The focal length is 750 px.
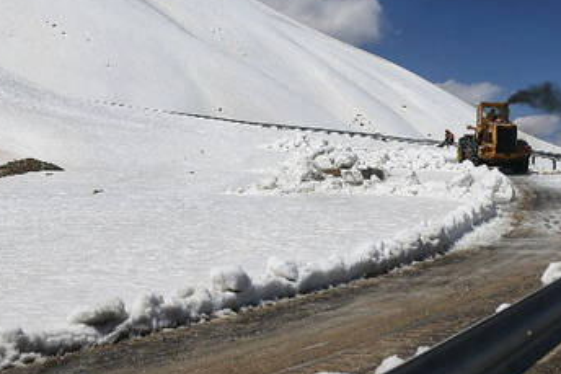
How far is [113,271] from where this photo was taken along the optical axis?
10.6 metres

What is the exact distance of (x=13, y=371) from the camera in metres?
7.04

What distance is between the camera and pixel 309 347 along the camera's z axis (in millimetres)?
7238

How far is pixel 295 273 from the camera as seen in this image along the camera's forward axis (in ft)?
33.4

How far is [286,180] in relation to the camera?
22377 mm

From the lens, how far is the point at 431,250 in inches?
517

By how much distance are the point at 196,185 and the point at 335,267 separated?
14.4 m

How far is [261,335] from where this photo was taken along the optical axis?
786 cm

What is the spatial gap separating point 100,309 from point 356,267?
420cm

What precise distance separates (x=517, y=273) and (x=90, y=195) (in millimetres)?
11896

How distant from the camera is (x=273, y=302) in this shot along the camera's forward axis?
9.56 metres

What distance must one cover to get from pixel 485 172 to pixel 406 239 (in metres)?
13.4

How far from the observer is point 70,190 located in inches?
853

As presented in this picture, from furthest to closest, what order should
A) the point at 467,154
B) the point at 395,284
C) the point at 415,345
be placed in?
the point at 467,154
the point at 395,284
the point at 415,345

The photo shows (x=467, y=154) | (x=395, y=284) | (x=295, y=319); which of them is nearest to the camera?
(x=295, y=319)

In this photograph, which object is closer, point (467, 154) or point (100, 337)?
point (100, 337)

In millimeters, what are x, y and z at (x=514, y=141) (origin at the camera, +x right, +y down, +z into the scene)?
(10179, -1972, 31615)

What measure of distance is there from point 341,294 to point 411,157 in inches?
959

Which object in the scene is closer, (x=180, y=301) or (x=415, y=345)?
(x=415, y=345)

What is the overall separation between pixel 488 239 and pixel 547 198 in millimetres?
8323

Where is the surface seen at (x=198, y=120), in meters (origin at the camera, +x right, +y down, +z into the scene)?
(-4.82, -4.04, 46.77)

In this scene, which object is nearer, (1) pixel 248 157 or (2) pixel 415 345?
(2) pixel 415 345

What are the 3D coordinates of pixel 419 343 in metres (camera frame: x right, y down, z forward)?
(1.33, 1.49, 7.03)
